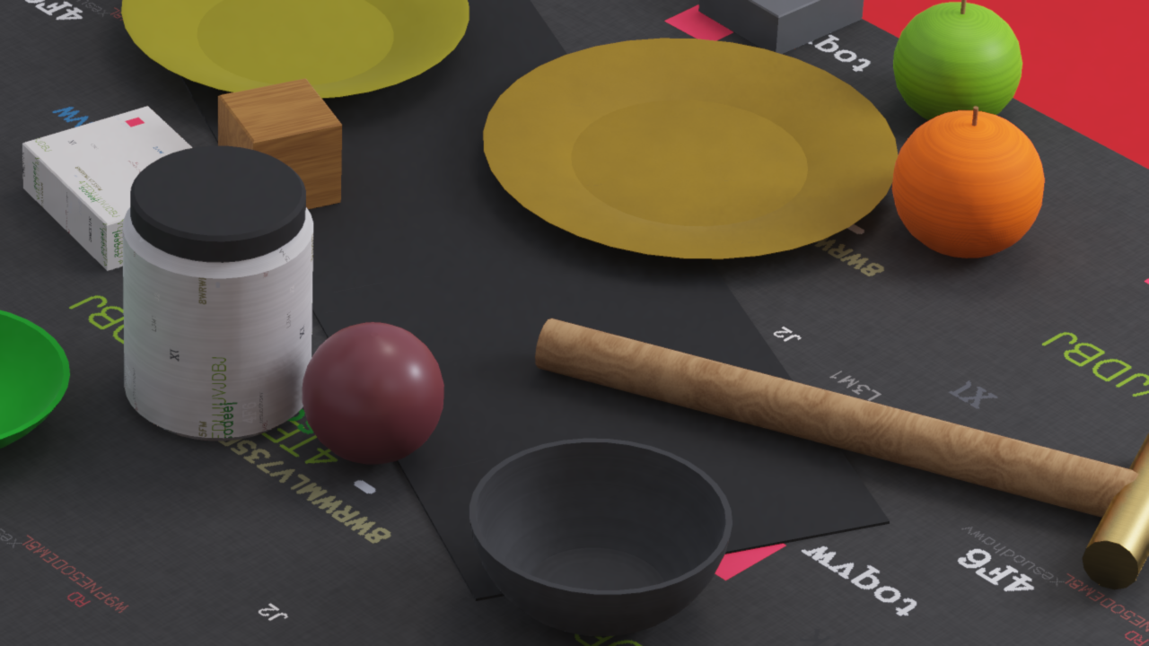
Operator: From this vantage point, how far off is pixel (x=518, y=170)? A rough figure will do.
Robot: 2.5 metres
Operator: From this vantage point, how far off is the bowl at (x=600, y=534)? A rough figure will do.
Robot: 2.2 metres
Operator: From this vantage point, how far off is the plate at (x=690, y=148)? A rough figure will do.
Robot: 2.5 metres
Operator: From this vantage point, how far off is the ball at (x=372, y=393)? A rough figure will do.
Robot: 2.3 metres
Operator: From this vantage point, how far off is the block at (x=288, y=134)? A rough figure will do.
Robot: 2.5 metres
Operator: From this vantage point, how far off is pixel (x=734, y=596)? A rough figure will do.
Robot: 2.2 metres
